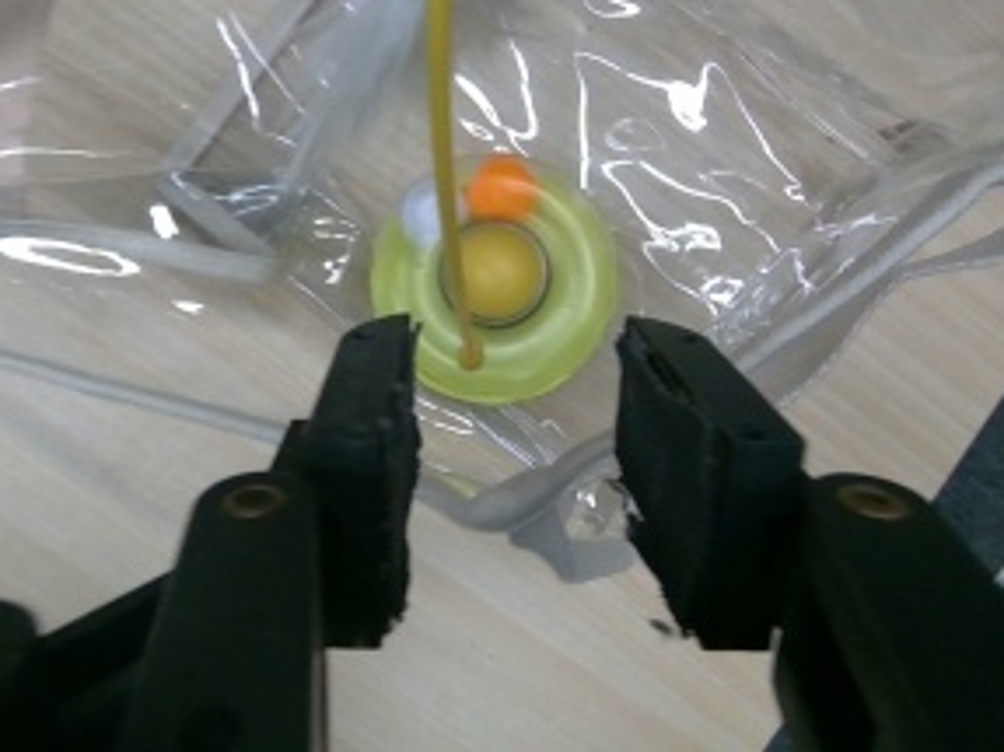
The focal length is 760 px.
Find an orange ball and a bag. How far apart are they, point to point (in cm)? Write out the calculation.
Orange ball: pixel (505, 183), depth ≈ 25.7 cm
Bag: pixel (120, 159), depth ≈ 30.3 cm
Offset in the image plane ≈ 15.2 cm
Depth offset = 30.3 - 25.7 = 4.6 cm
Total distance = √(offset in the image plane² + depth offset²) = √(15.2² + 4.6²) = 15.9 cm
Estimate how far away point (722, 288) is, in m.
0.320
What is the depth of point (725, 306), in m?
0.320
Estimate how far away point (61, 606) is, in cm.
30.6
